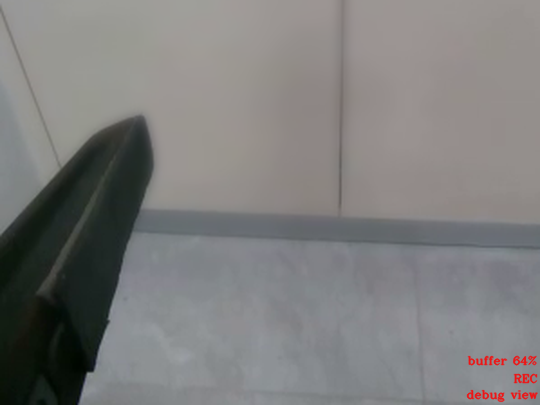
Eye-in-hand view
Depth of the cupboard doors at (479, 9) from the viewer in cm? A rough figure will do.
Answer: approx. 64cm
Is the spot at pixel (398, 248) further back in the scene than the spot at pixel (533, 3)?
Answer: yep
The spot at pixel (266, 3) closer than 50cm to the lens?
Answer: nope
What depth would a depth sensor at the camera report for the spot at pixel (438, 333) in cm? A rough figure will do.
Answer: approx. 90cm
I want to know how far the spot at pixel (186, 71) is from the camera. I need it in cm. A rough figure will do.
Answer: approx. 76cm
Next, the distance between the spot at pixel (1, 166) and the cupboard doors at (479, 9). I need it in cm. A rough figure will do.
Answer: approx. 65cm
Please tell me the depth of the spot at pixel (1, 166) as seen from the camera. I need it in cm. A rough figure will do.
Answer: approx. 82cm
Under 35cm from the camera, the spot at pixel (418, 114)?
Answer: nope
